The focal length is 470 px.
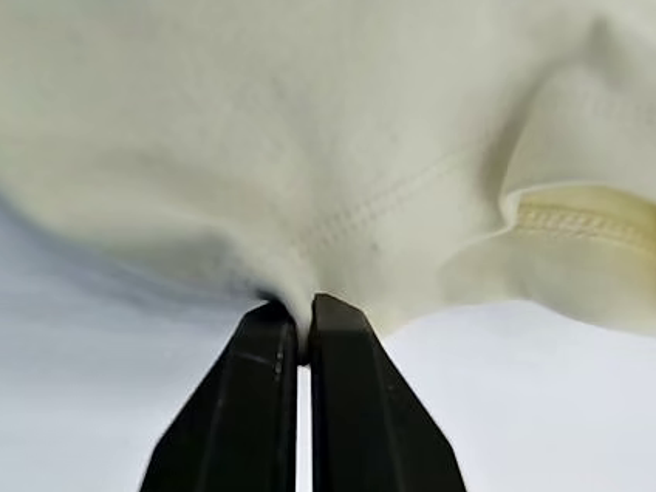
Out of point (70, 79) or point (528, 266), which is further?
point (528, 266)

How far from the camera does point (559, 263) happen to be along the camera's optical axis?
10.5 cm

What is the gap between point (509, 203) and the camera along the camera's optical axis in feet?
0.330

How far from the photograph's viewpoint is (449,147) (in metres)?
0.099

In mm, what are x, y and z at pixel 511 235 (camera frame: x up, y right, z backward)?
(2, 40, -104)

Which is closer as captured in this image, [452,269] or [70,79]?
[70,79]

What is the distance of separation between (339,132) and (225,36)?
2.7 cm

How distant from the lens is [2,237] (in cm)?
8.0

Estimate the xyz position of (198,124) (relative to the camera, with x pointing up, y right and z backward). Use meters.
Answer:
(0.022, -0.024, -0.087)

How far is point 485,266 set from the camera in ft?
0.346

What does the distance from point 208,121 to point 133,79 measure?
0.014 m

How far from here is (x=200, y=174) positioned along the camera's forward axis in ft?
0.288

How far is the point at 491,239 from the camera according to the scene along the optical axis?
4.09 inches

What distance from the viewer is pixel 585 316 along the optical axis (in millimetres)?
107

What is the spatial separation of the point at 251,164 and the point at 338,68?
0.025 meters

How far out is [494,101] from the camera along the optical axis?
0.335 ft

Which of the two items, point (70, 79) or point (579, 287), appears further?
point (579, 287)

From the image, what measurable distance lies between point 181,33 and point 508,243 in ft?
0.253

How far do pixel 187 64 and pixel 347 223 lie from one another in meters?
0.041

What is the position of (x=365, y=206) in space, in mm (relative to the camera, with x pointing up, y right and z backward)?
(8, 8, -95)

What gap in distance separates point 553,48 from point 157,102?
0.081 meters
